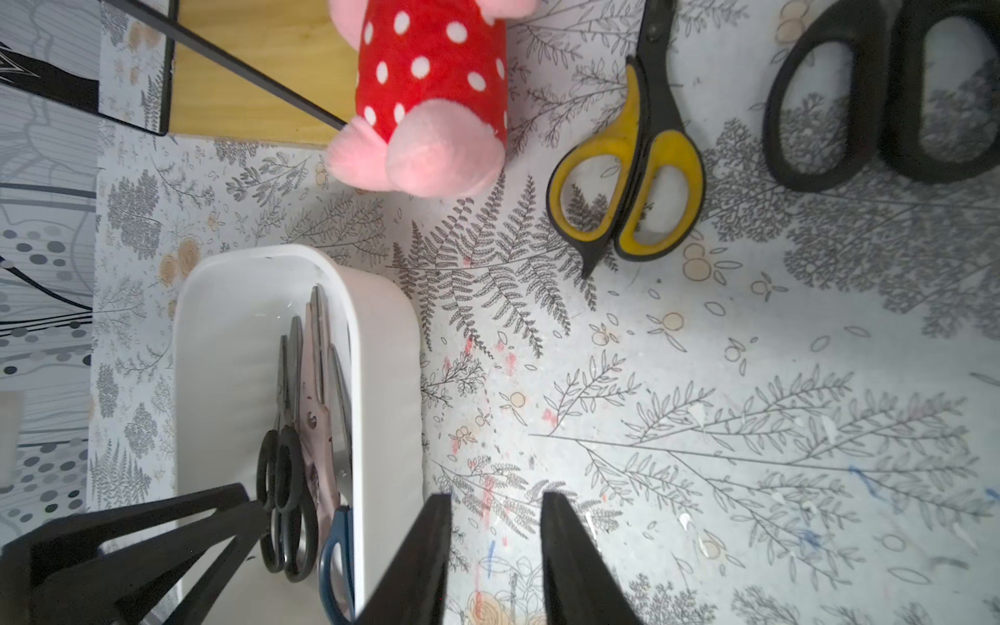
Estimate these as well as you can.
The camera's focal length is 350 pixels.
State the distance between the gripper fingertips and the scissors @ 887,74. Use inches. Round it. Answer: Distance from the claw tips to the scissors @ 887,74 is estimated at 8 inches.
